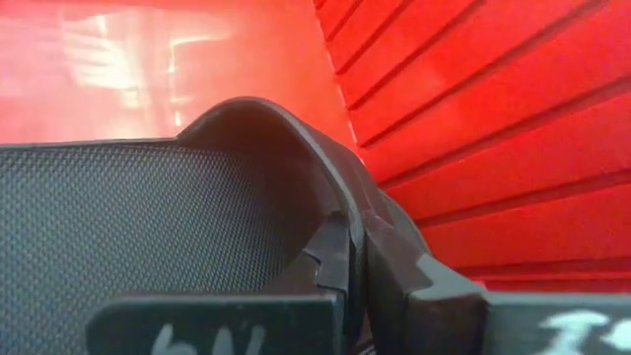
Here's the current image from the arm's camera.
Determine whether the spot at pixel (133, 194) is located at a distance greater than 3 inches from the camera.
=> yes
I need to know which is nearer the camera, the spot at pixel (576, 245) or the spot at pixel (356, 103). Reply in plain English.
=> That would be the spot at pixel (576, 245).
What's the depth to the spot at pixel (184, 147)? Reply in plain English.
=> Roughly 5.7 inches from the viewpoint.
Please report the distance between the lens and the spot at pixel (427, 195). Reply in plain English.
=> 8.2 inches.
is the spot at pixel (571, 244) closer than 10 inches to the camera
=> yes
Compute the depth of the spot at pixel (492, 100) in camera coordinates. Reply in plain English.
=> Roughly 6.5 inches from the viewpoint.
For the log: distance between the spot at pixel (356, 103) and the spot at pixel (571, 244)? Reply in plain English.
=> It comes to 6.4 inches.
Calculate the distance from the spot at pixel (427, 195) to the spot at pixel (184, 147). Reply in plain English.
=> roughly 5.9 inches
